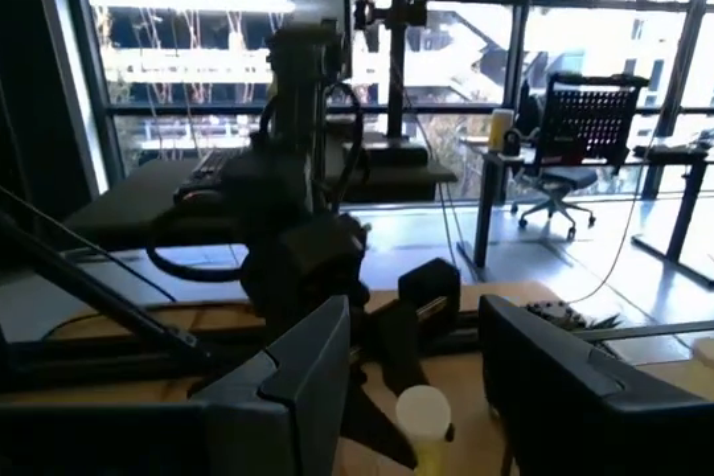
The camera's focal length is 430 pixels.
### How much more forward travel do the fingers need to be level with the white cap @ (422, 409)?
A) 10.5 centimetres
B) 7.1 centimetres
B

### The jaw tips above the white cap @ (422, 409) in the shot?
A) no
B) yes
B

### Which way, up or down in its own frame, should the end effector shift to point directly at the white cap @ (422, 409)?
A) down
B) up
A

